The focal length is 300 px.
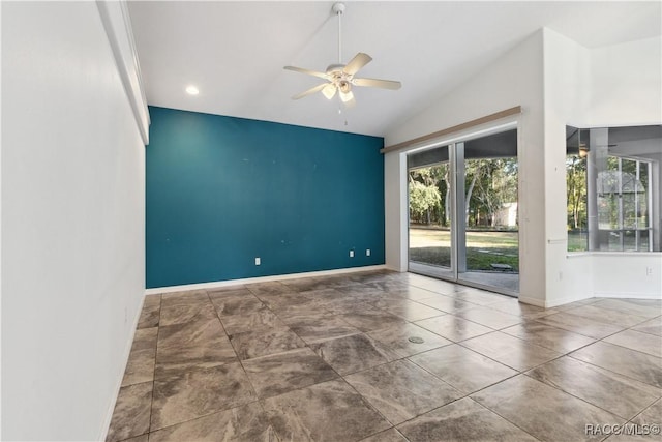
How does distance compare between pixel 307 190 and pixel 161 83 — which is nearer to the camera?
pixel 161 83

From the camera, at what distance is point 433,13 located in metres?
3.66

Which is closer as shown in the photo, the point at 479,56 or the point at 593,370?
the point at 593,370

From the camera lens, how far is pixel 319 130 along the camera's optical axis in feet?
20.7

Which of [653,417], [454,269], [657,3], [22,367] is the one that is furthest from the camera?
[454,269]

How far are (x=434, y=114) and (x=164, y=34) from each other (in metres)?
4.37

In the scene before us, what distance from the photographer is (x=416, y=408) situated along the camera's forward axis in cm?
202

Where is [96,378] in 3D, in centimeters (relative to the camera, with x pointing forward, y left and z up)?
(168, 129, -87)

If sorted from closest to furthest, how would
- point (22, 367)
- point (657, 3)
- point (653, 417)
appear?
point (22, 367) → point (653, 417) → point (657, 3)

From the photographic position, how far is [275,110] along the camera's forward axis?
5418 millimetres

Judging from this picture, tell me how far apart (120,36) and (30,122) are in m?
1.87

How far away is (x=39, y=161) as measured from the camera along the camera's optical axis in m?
1.03

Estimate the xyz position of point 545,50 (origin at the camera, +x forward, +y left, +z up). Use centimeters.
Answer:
(400, -283, 225)

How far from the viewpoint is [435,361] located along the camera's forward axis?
8.66ft

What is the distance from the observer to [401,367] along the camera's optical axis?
2537 mm

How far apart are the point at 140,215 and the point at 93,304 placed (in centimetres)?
292

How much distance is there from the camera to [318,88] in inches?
133

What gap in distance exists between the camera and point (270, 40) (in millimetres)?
3740

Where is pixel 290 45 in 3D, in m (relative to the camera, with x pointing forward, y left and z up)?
(3.83, 0.52, 2.22)

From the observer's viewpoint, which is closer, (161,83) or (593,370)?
(593,370)

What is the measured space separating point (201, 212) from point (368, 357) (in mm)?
3869

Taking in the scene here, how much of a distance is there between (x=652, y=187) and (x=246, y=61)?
6.27 meters

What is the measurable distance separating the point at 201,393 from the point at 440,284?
4.42m
